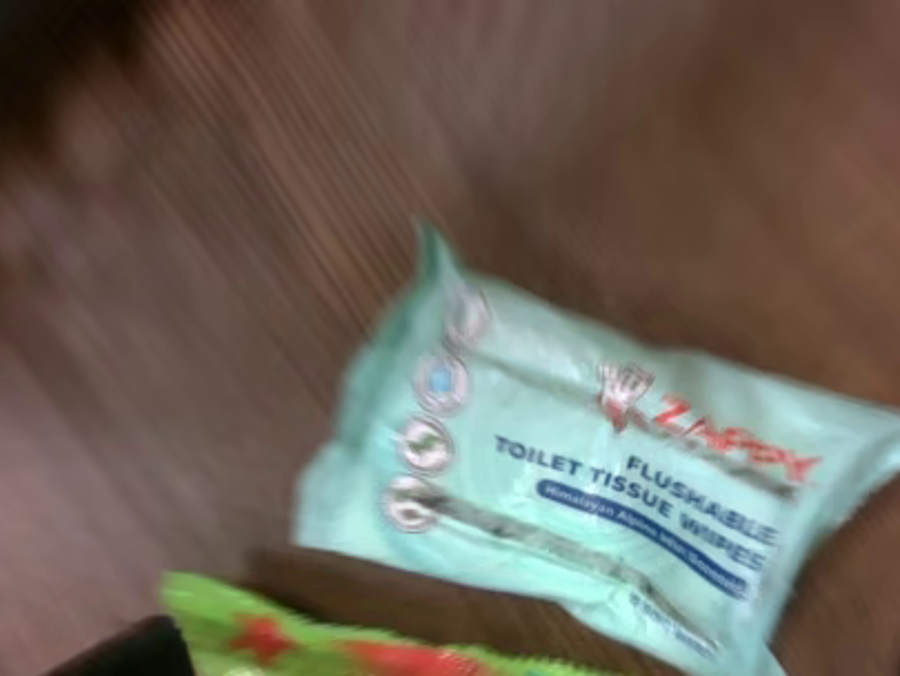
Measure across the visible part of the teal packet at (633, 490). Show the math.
True span ≈ 11.4 cm
Endpoints: (350, 380), (806, 557)
Apparent span = √((806 - 350)² + (557 - 380)²) = 489 px
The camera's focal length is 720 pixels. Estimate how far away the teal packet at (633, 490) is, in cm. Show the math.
Distance from the camera = focal length × true span / apparent span = 720 × 11.4 / 489 = 16.8 cm
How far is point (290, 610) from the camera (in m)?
0.205
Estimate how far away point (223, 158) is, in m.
0.208
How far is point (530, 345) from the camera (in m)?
0.163
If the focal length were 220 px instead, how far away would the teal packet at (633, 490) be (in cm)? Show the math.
Distance from the camera = focal length × true span / apparent span = 220 × 11.4 / 489 = 5.1 cm
